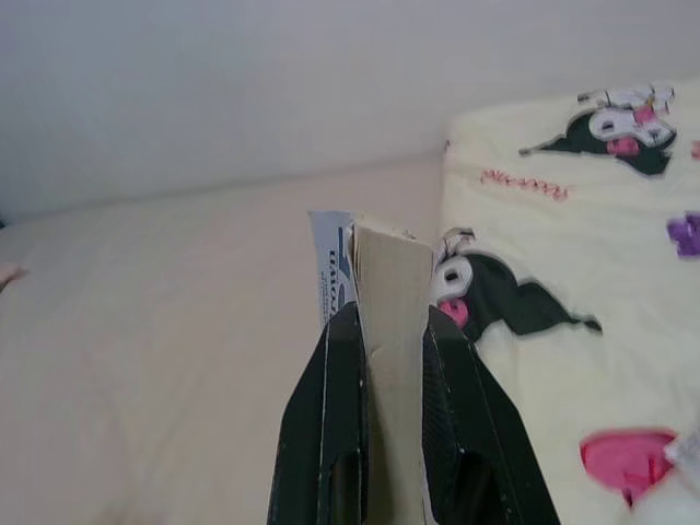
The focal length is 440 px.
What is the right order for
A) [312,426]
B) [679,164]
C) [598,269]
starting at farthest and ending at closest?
[679,164], [598,269], [312,426]

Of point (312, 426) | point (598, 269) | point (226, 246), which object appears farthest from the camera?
point (226, 246)

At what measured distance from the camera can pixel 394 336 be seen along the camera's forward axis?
86 mm

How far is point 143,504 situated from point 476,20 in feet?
2.860

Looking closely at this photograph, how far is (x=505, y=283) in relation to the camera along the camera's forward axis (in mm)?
493

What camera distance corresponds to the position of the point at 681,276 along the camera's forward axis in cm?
45.7

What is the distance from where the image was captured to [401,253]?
9.2 centimetres

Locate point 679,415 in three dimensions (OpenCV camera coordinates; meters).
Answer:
(0.252, 0.119, 0.348)

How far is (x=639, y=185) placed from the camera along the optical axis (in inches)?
23.42

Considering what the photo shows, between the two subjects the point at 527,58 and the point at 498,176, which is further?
the point at 527,58

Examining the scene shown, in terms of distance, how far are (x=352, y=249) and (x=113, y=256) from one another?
93.2 centimetres

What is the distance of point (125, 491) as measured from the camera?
458mm

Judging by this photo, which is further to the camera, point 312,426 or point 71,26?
point 71,26

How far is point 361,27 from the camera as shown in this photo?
32.84 inches

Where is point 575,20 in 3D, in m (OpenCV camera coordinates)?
(0.388, -0.415, 0.781)

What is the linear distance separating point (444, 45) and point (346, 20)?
0.615 ft

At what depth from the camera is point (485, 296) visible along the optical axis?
0.484 meters

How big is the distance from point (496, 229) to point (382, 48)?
0.465 meters

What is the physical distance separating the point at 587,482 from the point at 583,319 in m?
0.162

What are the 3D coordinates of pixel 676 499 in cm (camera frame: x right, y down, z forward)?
(21.7, 16.0, 30.5)

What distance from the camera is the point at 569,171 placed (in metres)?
0.663

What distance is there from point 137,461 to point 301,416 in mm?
508

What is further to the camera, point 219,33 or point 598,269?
point 219,33
